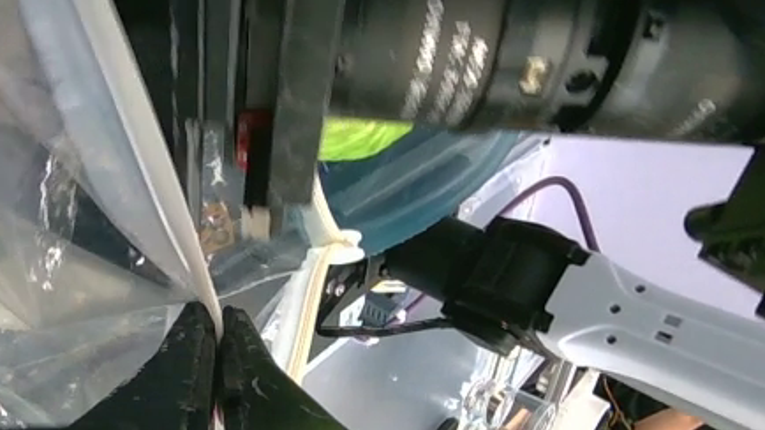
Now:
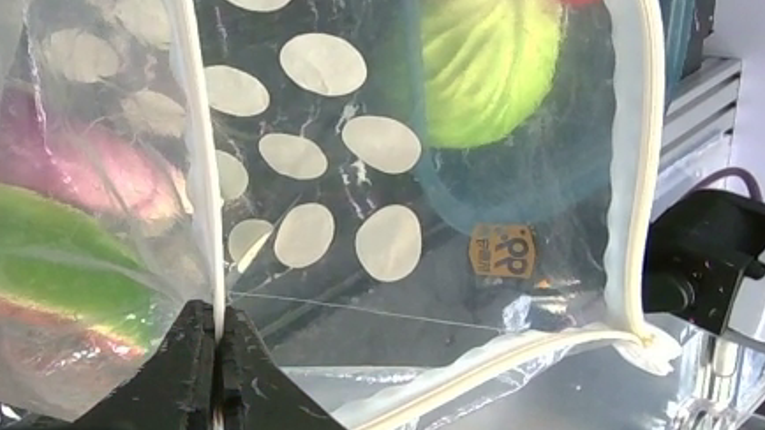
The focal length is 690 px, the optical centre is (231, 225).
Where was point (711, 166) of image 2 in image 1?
[530, 174]
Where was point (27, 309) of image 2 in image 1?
out of view
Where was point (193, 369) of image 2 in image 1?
on the gripper
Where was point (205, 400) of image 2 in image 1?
on the gripper
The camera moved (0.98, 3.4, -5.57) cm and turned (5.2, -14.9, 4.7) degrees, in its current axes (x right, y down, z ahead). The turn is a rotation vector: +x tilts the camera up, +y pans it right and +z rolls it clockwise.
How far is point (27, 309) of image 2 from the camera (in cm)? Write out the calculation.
Match in image 1: out of view, so can't triangulate
Depth by eye ≈ 16.7 cm
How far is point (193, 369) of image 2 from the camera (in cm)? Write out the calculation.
Match in image 1: it moves with the camera, so can't triangulate
Depth by eye ≈ 10.4 cm
